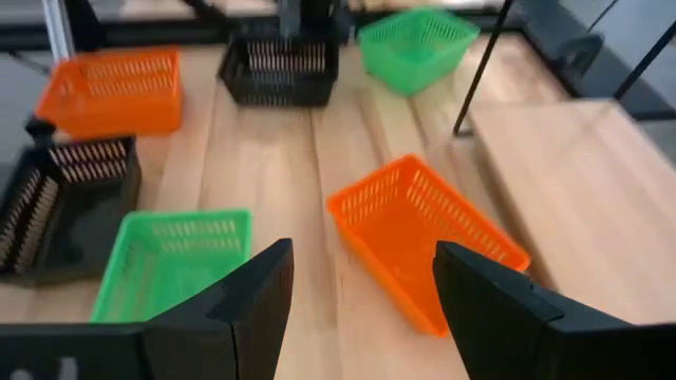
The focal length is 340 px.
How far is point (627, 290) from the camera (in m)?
0.291
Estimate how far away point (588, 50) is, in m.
0.532
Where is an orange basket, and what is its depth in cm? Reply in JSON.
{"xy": [111, 96], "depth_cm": 47.0}
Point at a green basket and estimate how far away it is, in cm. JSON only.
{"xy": [414, 43], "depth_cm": 57.0}
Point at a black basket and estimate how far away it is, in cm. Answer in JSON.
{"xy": [71, 190], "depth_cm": 38.4}
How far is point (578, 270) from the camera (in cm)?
30.0
